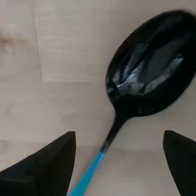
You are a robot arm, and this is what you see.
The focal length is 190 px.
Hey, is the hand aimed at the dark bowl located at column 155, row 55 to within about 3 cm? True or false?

False

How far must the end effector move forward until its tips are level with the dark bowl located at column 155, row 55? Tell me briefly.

Still 0.6 cm.

